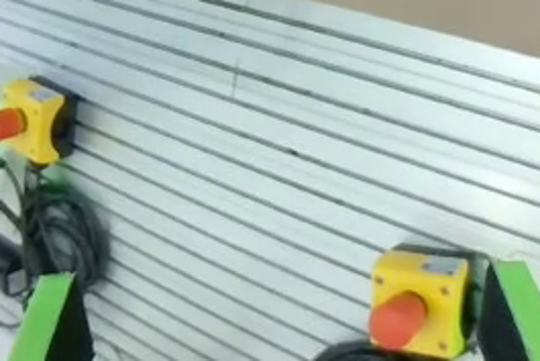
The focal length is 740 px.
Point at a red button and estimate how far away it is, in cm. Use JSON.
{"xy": [398, 319], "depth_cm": 54.5}
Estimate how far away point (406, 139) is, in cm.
62.5
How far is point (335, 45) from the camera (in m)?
0.649
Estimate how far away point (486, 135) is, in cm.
58.4
